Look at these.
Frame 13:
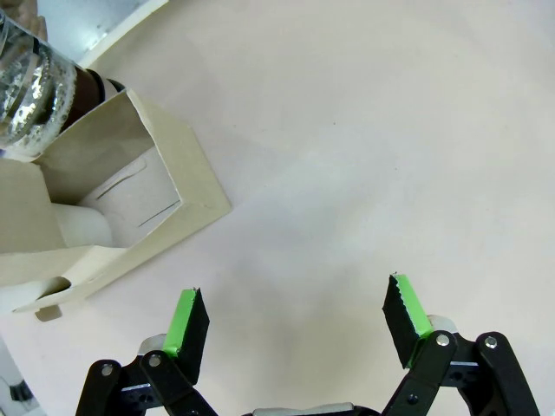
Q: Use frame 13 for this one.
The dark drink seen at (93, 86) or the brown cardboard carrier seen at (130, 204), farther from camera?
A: the brown cardboard carrier
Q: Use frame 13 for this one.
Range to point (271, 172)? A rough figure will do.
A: 24 centimetres
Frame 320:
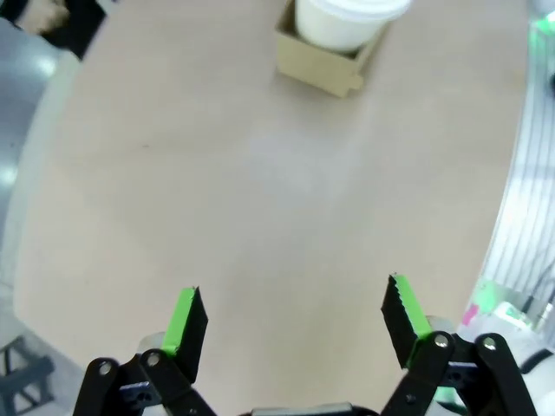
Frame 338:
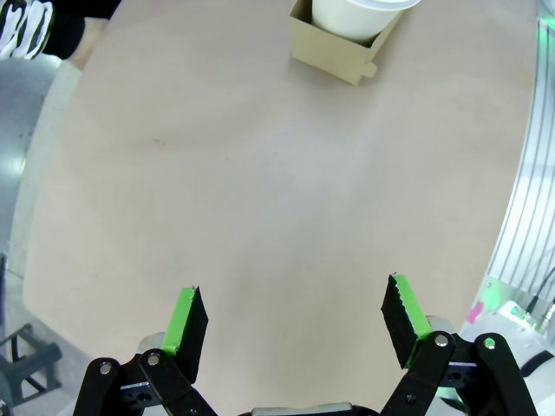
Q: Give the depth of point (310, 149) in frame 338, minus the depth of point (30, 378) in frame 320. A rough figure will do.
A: -86 centimetres
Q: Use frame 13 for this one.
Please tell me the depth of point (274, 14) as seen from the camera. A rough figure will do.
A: 25 centimetres
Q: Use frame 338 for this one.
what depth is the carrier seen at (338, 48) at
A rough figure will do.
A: 26 centimetres
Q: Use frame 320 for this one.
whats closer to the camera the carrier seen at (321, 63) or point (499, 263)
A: the carrier seen at (321, 63)
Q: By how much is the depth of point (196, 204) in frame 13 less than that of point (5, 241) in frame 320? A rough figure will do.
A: 117 centimetres
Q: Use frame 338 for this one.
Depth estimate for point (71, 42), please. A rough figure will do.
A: 34 centimetres
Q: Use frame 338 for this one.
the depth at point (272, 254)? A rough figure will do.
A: 35 centimetres
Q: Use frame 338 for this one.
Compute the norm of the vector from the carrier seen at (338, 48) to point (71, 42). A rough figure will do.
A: 38 centimetres
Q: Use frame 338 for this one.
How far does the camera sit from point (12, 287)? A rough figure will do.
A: 144 centimetres
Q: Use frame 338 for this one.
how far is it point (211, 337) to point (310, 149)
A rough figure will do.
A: 25 centimetres
